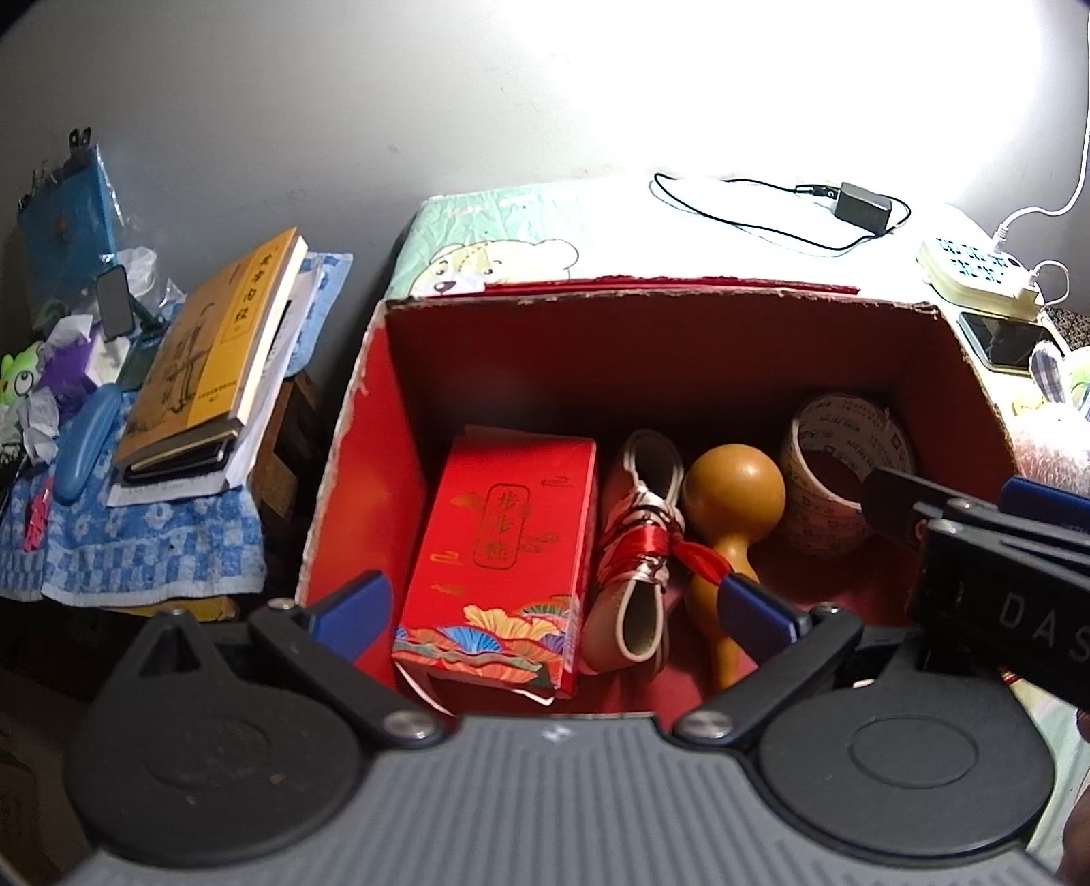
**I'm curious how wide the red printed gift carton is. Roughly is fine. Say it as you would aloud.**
eight centimetres

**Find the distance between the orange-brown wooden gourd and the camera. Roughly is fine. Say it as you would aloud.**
twenty-four centimetres

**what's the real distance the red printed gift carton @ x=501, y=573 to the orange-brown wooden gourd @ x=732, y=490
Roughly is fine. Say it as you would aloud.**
twelve centimetres

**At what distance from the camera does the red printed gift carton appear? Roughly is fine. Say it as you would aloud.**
twenty-three centimetres

